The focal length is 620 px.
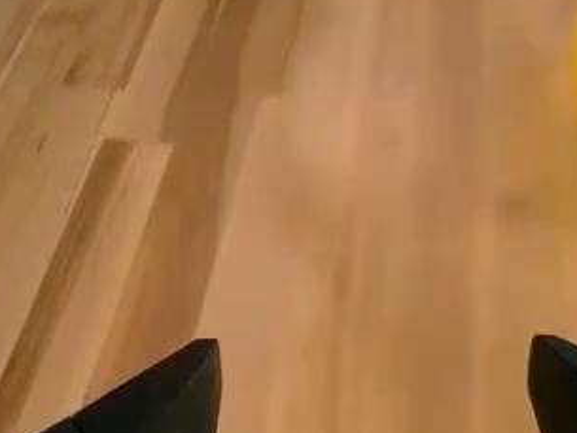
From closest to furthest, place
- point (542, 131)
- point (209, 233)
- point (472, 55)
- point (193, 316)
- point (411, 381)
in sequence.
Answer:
point (411, 381) → point (193, 316) → point (209, 233) → point (542, 131) → point (472, 55)

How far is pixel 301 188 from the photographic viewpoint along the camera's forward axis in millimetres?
349

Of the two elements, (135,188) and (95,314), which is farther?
(135,188)

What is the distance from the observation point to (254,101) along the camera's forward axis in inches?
15.34

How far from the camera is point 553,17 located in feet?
1.369

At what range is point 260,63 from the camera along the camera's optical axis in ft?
1.339

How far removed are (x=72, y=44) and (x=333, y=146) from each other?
0.658 ft

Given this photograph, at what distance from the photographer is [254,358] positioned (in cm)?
29.3

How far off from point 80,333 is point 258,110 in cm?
16.9

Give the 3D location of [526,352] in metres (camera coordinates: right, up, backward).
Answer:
(0.114, -0.065, -0.284)

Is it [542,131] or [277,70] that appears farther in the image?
[277,70]

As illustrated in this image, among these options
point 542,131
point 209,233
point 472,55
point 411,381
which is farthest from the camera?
point 472,55

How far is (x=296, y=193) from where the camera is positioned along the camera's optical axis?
0.346 m

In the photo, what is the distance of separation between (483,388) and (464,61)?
0.717ft

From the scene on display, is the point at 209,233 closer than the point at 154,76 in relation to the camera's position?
Yes

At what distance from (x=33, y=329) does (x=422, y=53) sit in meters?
0.287

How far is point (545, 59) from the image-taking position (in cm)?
39.4

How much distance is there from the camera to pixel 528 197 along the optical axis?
33.4 centimetres

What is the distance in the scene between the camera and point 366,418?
27.2 centimetres

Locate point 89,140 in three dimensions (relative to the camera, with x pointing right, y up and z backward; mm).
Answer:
(-119, 45, -380)

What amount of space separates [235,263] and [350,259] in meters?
0.061

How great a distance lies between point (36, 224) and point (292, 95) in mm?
169

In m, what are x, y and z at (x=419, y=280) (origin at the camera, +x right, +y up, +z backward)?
(0.067, -0.033, -0.310)
